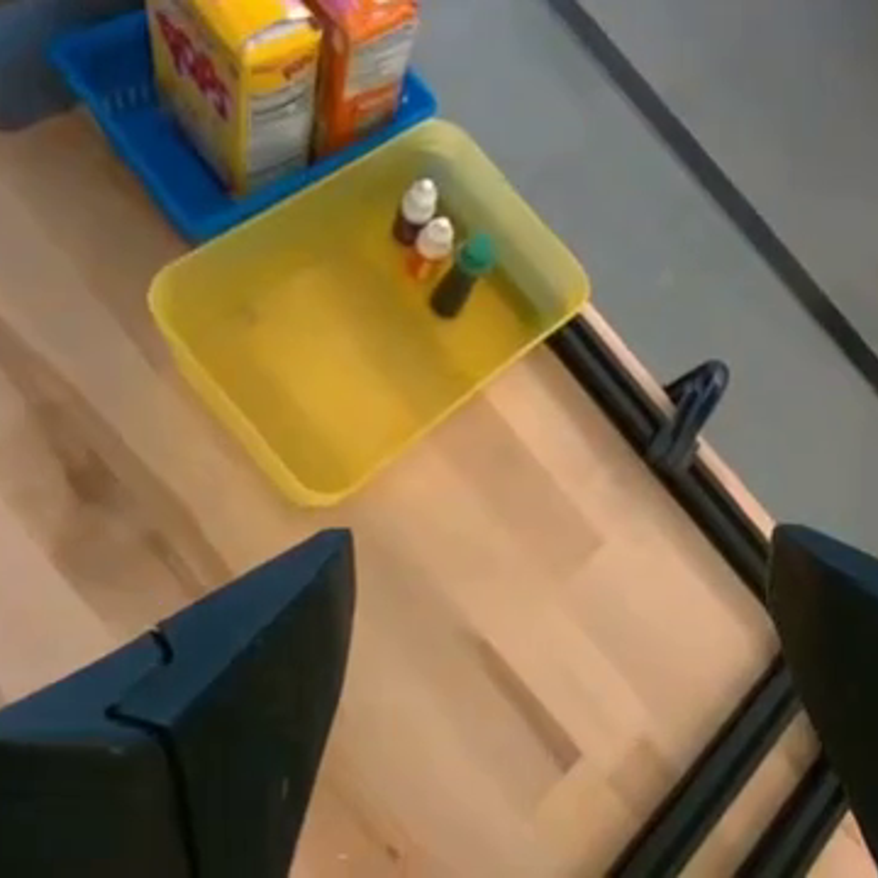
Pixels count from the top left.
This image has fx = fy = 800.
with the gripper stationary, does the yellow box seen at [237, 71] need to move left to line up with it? Nope.
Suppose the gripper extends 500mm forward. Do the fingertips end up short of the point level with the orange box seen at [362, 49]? Nope.
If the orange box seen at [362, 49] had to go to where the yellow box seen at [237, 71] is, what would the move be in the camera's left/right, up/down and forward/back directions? Left by 48mm, down by 19mm, back by 21mm.
